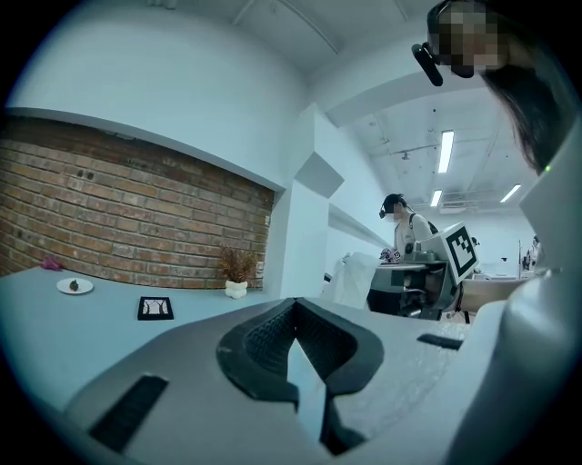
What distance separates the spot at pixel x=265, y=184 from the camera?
roughly 33.4 inches

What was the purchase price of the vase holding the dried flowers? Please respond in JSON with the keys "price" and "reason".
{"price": null, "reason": "The price cannot be determined from the photo."}

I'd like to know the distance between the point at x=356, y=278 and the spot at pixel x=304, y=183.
roughly 33.4 inches

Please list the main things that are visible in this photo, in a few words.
Gripper, table, plate, black-framed item, vase, brick wall, people, ceiling lights.

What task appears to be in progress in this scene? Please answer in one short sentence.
People wearing headsets appear to be operating or working with robotic equipment, although the exact task is unclear.

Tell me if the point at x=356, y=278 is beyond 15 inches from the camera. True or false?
false

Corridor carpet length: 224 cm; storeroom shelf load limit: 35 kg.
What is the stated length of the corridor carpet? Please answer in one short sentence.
The stated length of the corridor carpet is 224 cm.

